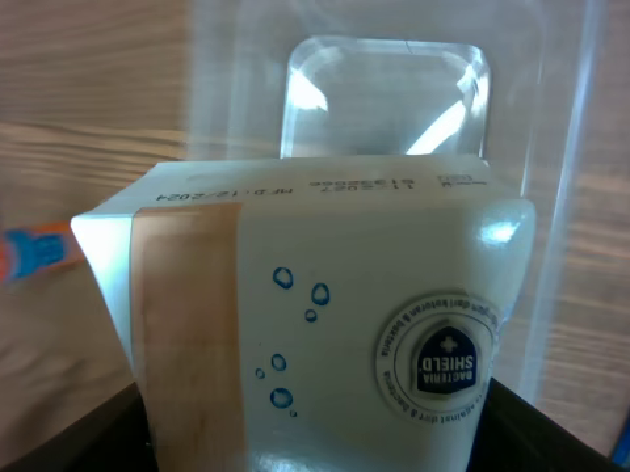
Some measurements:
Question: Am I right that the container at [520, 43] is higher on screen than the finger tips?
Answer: yes

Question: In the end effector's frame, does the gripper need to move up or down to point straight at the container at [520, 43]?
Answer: up

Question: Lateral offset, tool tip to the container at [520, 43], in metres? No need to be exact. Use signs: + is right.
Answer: 0.11

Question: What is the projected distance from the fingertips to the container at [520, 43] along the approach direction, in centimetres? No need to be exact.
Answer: 17

